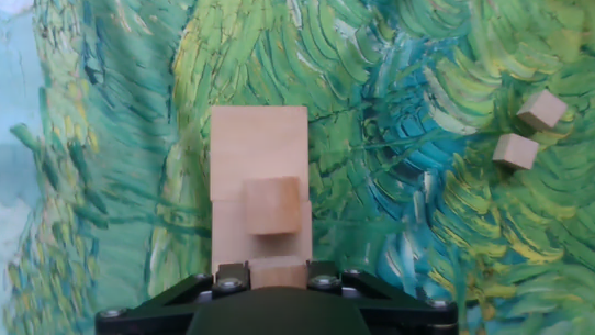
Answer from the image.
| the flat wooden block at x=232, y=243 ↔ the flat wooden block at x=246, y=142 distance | 6.2 cm. |
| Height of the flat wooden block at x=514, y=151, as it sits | 1.8 cm. |
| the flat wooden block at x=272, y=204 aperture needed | 3.0 cm. |
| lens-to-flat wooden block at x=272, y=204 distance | 27.5 cm. |
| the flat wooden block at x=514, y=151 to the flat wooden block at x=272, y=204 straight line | 18.4 cm. |
